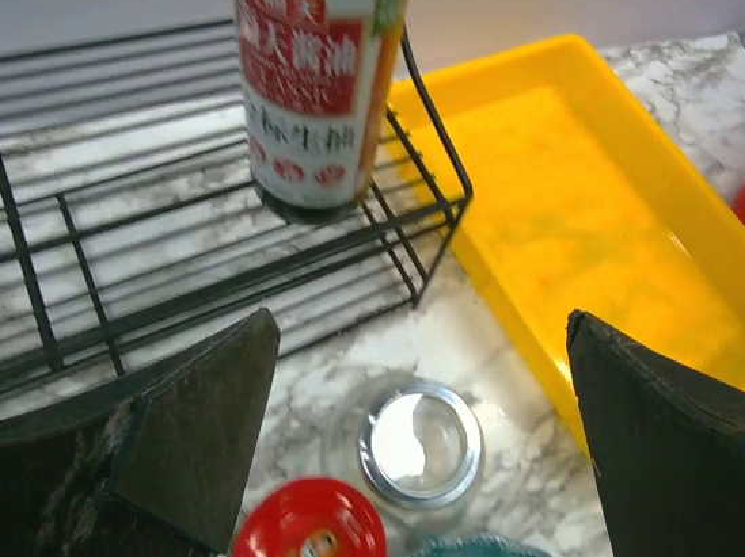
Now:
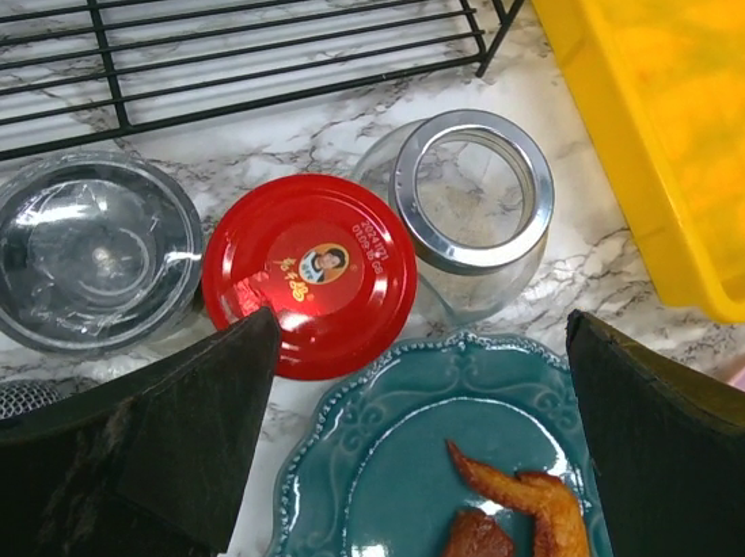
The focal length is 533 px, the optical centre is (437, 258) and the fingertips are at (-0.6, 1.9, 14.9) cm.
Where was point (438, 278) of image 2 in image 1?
[404, 514]
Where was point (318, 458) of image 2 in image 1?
out of view
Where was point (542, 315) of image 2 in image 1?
[499, 504]
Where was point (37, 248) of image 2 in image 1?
out of view
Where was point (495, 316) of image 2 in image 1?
[461, 515]
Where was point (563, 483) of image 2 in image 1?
out of view
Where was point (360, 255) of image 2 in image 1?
[342, 535]
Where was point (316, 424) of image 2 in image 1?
out of view
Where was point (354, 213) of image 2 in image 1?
[333, 502]
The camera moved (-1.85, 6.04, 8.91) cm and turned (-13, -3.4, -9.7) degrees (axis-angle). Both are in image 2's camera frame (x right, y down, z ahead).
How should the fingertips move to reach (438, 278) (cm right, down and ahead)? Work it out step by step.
Same point in image 1: (404, 514)
Lens distortion: small
With the camera's turn undone = (404, 514) rotated by (13, 3.4, 9.7) degrees = (407, 372)
Parallax in y = 372 - 278 = 94 px
Pixels from centre = 372 - 258 = 114 px
Depth = (focal length * move down - pixels from centre * move ahead) / parallax = (533 * 6.04 - 114 * 8.91) / 94 = (3219.32 - 1015.74) / 94 = 2203.58 / 94 = 23.4 cm
Right of the camera = (x - centre x) * depth / focal length = (438 - 437) * 23.4 / 533 = 0.0 cm
Down from the camera = (y - centre y) * depth / focal length = (278 - 258) * 23.4 / 533 = 0.9 cm
Offset = (right, down, depth) - fingertips = (0.0, 0.9, 23.4) - (-0.6, 1.9, 14.9) = (0.6, -1.0, 8.5) cm
Between the fingers? no
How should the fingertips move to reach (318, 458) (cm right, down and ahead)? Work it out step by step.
Same point in image 1: out of view, so can't triangulate
Estimated depth: about 26.0 cm
Right of the camera = (x - centre x) * depth / focal length = (318 - 437) * 26.0 / 533 = -5.8 cm
Down from the camera = (y - centre y) * depth / focal length = (458 - 258) * 26.0 / 533 = 9.8 cm
Offset = (right, down, depth) - fingertips = (-5.8, 9.8, 26.0) - (-0.6, 1.9, 14.9) = (-5.2, 7.9, 11.1) cm
Between the fingers? no
